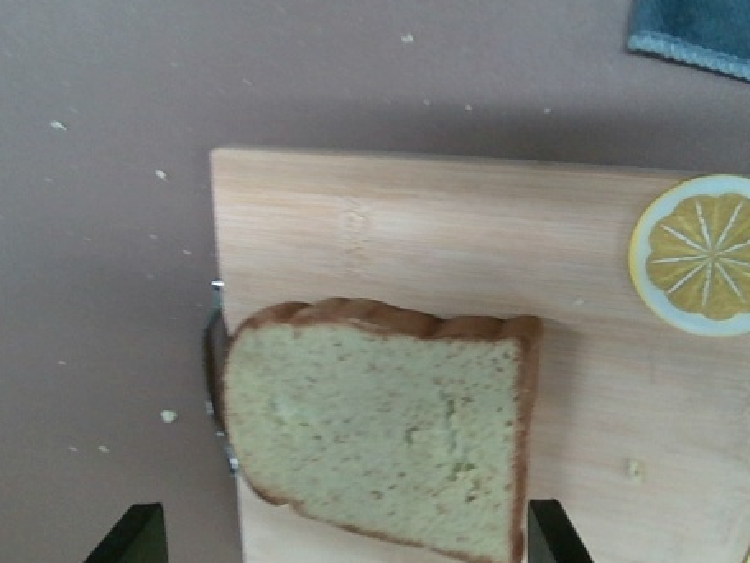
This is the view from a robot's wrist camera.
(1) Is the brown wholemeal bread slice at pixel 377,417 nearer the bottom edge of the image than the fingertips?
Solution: no
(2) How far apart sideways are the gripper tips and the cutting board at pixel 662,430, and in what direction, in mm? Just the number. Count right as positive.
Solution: +120
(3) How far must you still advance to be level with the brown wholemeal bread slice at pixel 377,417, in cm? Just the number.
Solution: 11.3
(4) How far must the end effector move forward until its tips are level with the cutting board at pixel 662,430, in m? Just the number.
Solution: 0.087
